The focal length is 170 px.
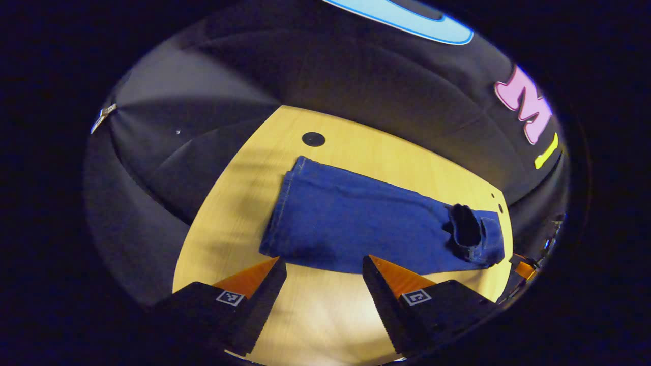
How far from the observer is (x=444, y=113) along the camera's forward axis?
27.5 cm

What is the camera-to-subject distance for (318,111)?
399 mm

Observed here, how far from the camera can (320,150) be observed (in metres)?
0.339

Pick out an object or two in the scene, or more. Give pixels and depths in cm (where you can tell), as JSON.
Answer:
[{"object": "jeans", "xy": [356, 229], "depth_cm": 25.4}, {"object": "wooden table", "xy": [325, 325]}]

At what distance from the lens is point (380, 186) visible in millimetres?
313

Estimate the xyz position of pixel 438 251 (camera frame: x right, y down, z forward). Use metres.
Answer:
(0.237, 0.156, 0.253)

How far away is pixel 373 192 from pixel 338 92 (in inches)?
10.56

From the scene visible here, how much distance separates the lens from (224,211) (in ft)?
0.753

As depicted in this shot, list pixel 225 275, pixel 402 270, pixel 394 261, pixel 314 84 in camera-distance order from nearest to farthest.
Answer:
pixel 402 270 → pixel 225 275 → pixel 394 261 → pixel 314 84

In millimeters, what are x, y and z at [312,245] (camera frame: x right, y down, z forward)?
(-18, 100, 226)

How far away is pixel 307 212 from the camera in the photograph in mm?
255

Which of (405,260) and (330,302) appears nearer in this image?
(330,302)

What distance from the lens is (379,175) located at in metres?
0.335

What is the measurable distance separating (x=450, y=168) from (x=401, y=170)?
253 millimetres

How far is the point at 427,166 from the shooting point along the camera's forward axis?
39.5 cm

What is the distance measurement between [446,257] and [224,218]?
1.457ft

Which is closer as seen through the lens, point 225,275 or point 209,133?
point 225,275

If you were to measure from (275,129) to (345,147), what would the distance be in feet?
0.562
